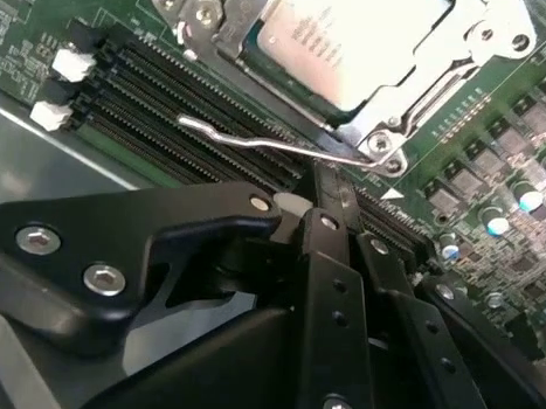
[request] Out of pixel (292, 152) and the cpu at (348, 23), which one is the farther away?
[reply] pixel (292, 152)
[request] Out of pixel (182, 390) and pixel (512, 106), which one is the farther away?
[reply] pixel (512, 106)
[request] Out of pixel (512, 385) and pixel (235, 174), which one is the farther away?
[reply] pixel (235, 174)
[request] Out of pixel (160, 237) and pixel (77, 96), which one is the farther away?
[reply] pixel (77, 96)
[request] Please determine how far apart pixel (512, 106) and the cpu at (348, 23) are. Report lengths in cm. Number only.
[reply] 6.4
